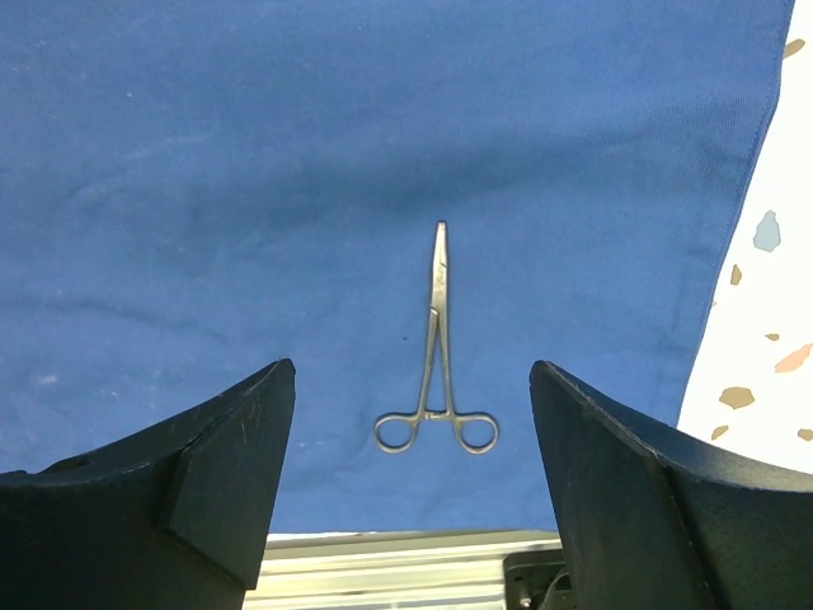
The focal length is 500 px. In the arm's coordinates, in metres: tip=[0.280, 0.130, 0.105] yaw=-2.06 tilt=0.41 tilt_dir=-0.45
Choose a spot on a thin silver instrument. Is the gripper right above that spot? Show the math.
Thin silver instrument: at (438, 310)
Spot straight below the gripper: (417, 263)
Offset right in the image ≈ 0.010 m
Offset up in the image ≈ -0.025 m
Image right, in the arm's axes = (cos(yaw), sin(yaw)) = (cos(-2.06), sin(-2.06)) = (-0.470, -0.883)
Image up, in the arm's axes = (-sin(yaw), cos(yaw)) = (0.883, -0.470)
Move = offset right · image right + offset up · image up = 0.010 · (-0.470, -0.883) + (-0.025) · (0.883, -0.470) = (-0.027, 0.003) m
Goal = tip + move = (0.280, 0.130) + (-0.027, 0.003) = (0.253, 0.133) m
Distance to move = √((-0.027)² + 0.003²) = 0.027 m
Lined up (within 0.02 m)? 0.027 ≥ 0.02, so no
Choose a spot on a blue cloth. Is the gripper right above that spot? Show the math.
Blue cloth: at (230, 174)
Spot straight below the gripper: (417, 263)
Offset right in the image ≈ -0.078 m
Offset up in the image ≈ 0.041 m
Image right, in the arm's axes = (cos(yaw), sin(yaw)) = (cos(-2.06), sin(-2.06)) = (-0.470, -0.883)
Image up, in the arm's axes = (-sin(yaw), cos(yaw)) = (0.883, -0.470)
Move = offset right · image right + offset up · image up = -0.078 · (-0.470, -0.883) + 0.041 · (0.883, -0.470) = (0.073, 0.050) m
Goal = tip + move = (0.280, 0.130) + (0.073, 0.050) = (0.353, 0.180) m
Distance to move = √(0.073² + 0.050²) = 0.088 m
Lined up (within 0.02 m)? 0.088 ≥ 0.02, so no
